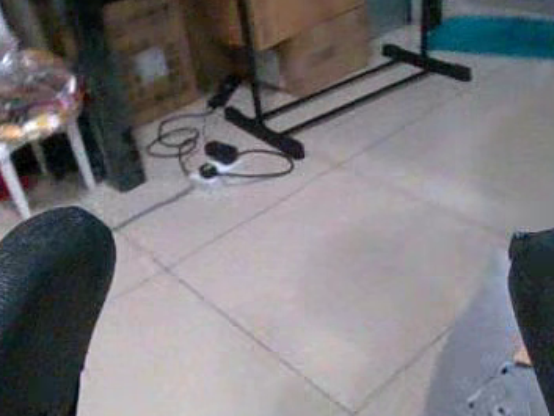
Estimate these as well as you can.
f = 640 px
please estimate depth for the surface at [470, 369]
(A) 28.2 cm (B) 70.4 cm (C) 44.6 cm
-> (B)
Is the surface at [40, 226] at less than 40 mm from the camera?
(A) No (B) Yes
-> (A)
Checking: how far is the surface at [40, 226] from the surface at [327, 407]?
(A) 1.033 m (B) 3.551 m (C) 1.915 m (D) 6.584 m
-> (A)
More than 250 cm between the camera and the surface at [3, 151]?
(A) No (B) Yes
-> (A)
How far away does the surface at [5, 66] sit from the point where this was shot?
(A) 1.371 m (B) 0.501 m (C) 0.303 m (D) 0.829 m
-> (A)
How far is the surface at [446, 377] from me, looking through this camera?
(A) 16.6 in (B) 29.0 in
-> (B)
